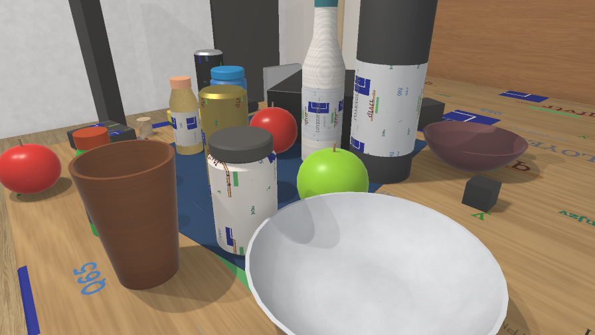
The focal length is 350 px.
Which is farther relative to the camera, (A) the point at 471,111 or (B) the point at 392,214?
(A) the point at 471,111

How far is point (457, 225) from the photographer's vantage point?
1.001ft

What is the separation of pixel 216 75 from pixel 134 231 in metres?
0.36

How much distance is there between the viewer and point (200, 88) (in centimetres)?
67.4

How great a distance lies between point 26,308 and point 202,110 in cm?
23.0

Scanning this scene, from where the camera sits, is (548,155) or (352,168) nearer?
(352,168)

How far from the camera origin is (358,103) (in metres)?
0.45

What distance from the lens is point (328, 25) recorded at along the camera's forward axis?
1.476 feet

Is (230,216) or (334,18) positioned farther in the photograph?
(334,18)

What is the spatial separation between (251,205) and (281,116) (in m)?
0.24

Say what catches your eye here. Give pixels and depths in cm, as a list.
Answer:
- cube (481, 193): 40.8 cm
- bottle (323, 83): 46.7 cm
- cylinder (145, 127): 61.8 cm
- bowl (473, 143): 56.7 cm

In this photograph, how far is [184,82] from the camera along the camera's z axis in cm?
51.5

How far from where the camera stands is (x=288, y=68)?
2153 millimetres

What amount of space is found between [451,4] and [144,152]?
1011 mm

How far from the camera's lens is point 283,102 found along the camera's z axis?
0.58m

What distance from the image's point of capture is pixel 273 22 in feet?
8.29

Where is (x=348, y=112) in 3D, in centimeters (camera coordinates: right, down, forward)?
(8.0, -8.6, 55.2)

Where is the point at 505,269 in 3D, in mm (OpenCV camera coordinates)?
(193, 95, 326)
